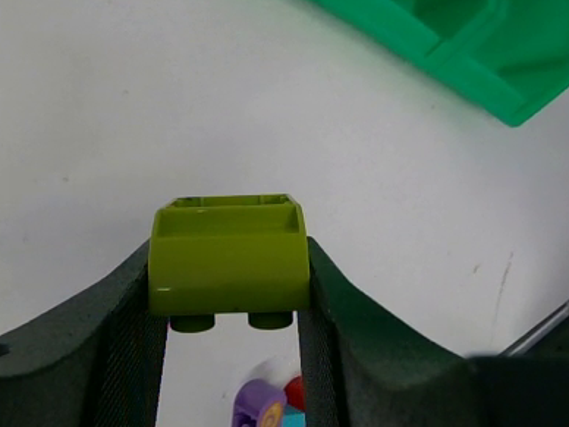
What's the distance to the surface at column 74, row 256 from the camera position? No need to be exact. Around 330 mm.
What's the distance to the surface at column 489, row 370 from the camera position? No need to be exact. Around 42 mm.
What's the distance to the surface at column 450, row 106 from the camera position? No need to be exact. Around 517 mm.
What's the distance to the surface at column 274, row 141 from the camera position? No need to be exact. Around 408 mm.
